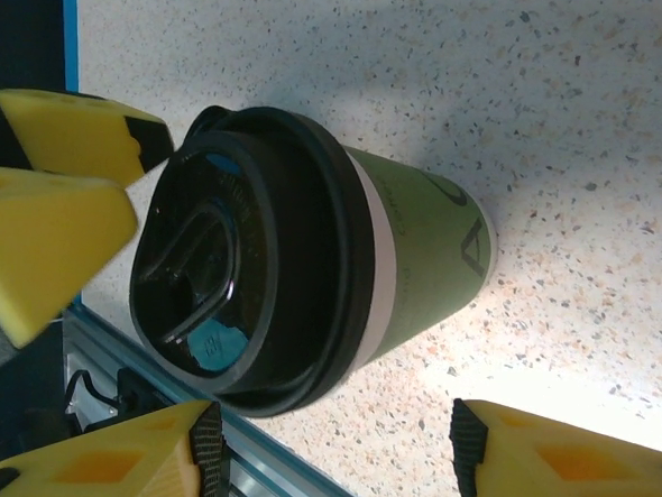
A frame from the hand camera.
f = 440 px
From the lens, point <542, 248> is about 18 centimeters away.
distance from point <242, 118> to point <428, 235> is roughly 6 centimeters
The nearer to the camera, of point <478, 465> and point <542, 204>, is point <478, 465>.
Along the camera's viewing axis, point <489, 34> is 19 centimeters out.
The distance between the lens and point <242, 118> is 12 centimeters.
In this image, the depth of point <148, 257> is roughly 13 centimeters.
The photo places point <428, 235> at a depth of 13 centimeters.
